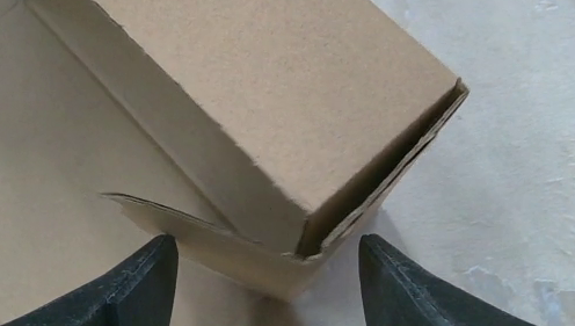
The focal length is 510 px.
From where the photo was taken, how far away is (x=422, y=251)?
198 mm

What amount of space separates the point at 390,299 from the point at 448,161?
0.378ft

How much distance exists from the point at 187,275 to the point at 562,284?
0.15 metres

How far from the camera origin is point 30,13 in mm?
228

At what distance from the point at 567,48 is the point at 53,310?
232mm

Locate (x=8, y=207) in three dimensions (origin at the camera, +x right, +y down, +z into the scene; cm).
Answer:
(-11.3, 1.8, 19.9)

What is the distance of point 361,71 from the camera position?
11.5cm

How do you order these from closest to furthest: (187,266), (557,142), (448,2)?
(187,266)
(557,142)
(448,2)

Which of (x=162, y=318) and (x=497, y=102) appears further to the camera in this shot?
(x=497, y=102)

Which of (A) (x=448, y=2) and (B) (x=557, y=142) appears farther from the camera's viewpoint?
(A) (x=448, y=2)

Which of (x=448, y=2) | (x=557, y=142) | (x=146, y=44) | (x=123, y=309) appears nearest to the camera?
(x=123, y=309)

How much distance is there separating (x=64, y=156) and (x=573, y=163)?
211 millimetres

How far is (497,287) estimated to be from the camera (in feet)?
0.64

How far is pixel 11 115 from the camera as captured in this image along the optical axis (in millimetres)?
212

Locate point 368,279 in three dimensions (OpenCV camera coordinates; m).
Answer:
(0.021, 0.031, 0.133)

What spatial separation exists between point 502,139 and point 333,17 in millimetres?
126

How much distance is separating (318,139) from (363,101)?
1.4 cm

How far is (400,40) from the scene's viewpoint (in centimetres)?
11.8

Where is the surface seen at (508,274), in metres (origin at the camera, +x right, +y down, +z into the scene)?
(0.086, 0.044, 0.196)

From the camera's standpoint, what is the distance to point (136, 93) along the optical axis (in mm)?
214

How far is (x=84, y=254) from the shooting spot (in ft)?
0.64

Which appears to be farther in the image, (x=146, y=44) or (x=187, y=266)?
(x=187, y=266)

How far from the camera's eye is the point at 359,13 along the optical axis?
0.394 feet
